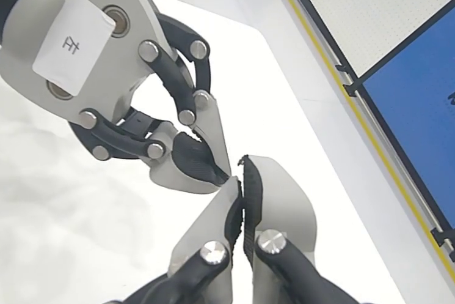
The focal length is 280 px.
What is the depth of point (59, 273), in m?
0.234
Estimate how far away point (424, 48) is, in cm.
190.8
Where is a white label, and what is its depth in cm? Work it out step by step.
Position in the image: (74, 43)
Opposite edges: (53, 82), (93, 5)
Span in the image = sqrt((93 - 53)**2 + (82 - 5)**2) = 87 px
Physical span ~ 3.8 cm
Depth = focal length * physical span / span in the image = 280 * 3.8 / 87 = 12.2 cm
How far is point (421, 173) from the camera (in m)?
2.071
